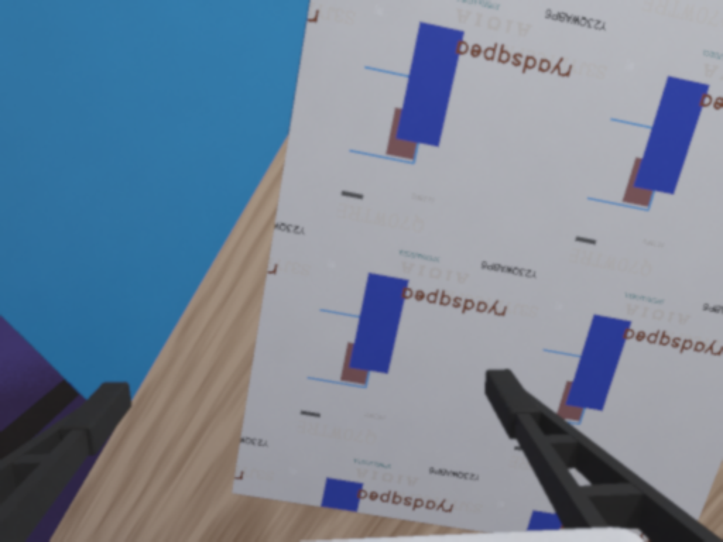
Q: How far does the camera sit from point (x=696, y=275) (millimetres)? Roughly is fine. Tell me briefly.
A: 216 millimetres.
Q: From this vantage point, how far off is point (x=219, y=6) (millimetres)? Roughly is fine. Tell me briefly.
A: Maybe 189 millimetres.
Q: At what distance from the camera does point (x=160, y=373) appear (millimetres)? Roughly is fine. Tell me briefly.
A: Estimated at 221 millimetres.
